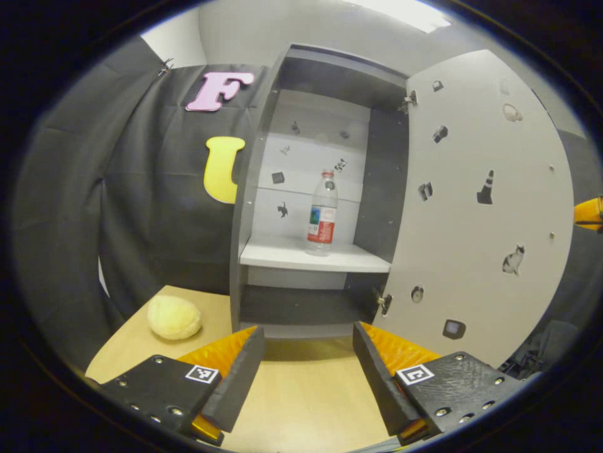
Question: Work out how far the cabinet door seen at [473, 251] is from the camera's viewpoint. Report lengths in millimetres.
Answer: 230

Question: Work out how far point [180, 306] is from the camera's viewpoint. Report lengths in millimetres.
Answer: 506

Question: Work out how far point [268, 134] is from the camera's viewpoint. Report lengths in millimetres.
Answer: 665

Question: Work out how far point [226, 181] is from the camera's viewpoint. Report lengths in millimetres.
Answer: 825

Question: Work out how far point [313, 313] is from the camera's viewpoint. Report lengths in millimetres.
Answer: 583

